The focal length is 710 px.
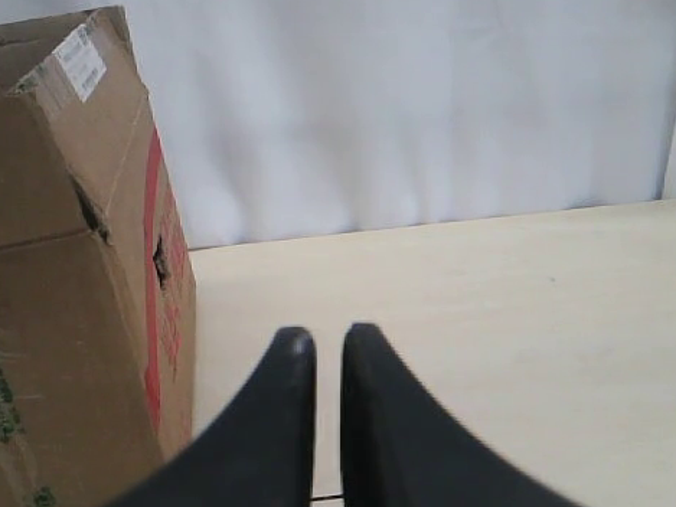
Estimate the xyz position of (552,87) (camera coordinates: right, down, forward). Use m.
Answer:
(0.194, -0.151, 0.648)

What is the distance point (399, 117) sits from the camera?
65.7 centimetres

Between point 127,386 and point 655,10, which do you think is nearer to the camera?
point 127,386

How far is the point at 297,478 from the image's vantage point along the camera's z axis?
7.2 cm

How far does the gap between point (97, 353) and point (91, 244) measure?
0.056 metres

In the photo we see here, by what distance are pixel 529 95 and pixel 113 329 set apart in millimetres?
462

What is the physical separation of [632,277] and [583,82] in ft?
0.624

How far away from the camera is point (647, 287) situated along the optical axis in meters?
0.552

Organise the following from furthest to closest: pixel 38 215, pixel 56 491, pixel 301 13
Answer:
pixel 301 13 > pixel 56 491 > pixel 38 215

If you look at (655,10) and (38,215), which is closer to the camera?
(38,215)

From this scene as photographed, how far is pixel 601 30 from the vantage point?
62.6 centimetres

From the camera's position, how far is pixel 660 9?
619 mm

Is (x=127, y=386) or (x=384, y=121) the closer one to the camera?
(x=127, y=386)

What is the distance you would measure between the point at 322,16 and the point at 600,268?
31.4 centimetres

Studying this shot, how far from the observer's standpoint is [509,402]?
0.452 m

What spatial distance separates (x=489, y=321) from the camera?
1.749 ft

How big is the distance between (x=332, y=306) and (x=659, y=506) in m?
0.278

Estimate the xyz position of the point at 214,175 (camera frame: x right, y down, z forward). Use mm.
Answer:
(-120, -76, 678)

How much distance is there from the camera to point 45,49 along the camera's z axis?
507mm

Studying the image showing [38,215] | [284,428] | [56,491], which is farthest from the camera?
[56,491]

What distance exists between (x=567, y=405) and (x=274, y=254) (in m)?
0.318

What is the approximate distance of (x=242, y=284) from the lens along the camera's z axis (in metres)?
0.628

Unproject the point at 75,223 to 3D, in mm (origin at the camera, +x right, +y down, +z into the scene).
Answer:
(-114, -13, 304)
